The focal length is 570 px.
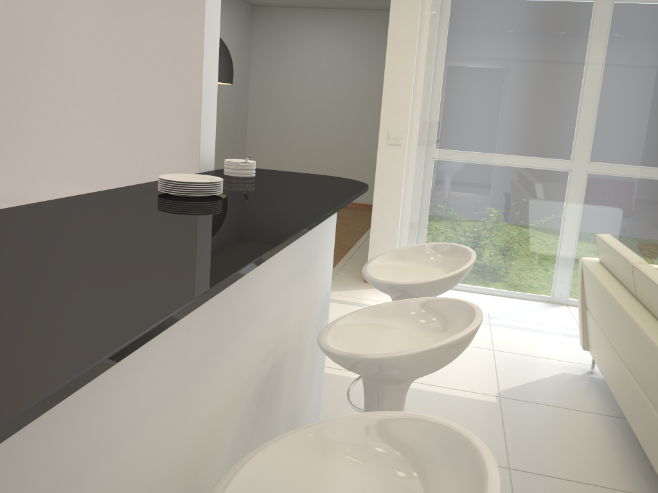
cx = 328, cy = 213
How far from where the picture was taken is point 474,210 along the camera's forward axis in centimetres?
512

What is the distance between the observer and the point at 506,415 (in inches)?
119

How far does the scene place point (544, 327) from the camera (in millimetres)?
4444

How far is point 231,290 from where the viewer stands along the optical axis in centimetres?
131

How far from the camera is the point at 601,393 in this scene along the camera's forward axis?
3.38m

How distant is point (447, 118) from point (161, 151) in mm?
3152

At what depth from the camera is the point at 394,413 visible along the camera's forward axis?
1.06 m

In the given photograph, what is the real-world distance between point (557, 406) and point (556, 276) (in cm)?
206

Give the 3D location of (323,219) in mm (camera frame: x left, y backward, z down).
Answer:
(16, -1678, 20)

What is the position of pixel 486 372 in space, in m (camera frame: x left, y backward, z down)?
(-0.98, -3.54, 0.99)

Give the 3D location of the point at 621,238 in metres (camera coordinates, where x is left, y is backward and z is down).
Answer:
(-2.50, -4.87, 0.22)

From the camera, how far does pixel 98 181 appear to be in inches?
103

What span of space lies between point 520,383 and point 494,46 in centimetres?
286

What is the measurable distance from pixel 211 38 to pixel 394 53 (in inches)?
108

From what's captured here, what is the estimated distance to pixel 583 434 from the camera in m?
2.90

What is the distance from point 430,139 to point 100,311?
455 centimetres

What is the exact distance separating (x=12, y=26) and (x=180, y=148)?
38.7 inches

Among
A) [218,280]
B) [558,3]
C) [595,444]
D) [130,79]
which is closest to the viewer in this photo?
[218,280]

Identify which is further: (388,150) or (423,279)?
(388,150)

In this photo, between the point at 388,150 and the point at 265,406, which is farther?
the point at 388,150

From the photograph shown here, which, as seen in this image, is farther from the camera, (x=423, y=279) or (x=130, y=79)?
(x=130, y=79)

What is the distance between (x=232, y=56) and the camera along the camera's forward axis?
883 cm

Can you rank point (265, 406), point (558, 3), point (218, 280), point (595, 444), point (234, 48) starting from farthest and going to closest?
point (234, 48)
point (558, 3)
point (595, 444)
point (265, 406)
point (218, 280)
